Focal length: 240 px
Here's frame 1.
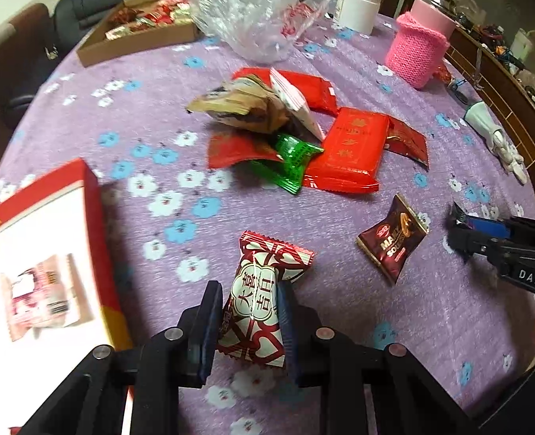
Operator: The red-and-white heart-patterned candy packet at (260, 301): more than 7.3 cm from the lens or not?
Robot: yes
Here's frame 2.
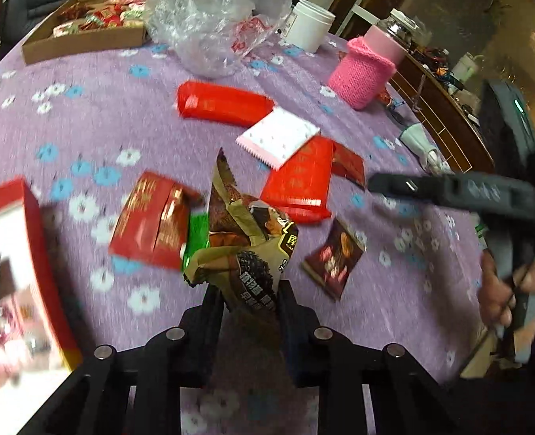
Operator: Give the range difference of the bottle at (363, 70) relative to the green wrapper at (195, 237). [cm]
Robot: 14.2 cm
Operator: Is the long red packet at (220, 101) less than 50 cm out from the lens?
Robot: yes
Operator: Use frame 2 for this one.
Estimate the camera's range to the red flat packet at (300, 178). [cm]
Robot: 20.6 cm
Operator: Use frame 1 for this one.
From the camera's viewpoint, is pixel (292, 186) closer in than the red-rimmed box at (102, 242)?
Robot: no
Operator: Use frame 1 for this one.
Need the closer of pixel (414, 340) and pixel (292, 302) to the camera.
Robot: pixel (292, 302)
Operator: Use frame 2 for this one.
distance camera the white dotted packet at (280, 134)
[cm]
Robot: 23.0 cm
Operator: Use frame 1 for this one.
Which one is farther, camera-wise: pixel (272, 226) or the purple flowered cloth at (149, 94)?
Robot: the purple flowered cloth at (149, 94)
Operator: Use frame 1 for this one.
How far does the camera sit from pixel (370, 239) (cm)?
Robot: 16.5 cm
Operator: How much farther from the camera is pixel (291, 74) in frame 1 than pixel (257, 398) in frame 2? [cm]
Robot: 10.7 cm
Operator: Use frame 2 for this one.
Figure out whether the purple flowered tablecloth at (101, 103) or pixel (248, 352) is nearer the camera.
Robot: pixel (248, 352)
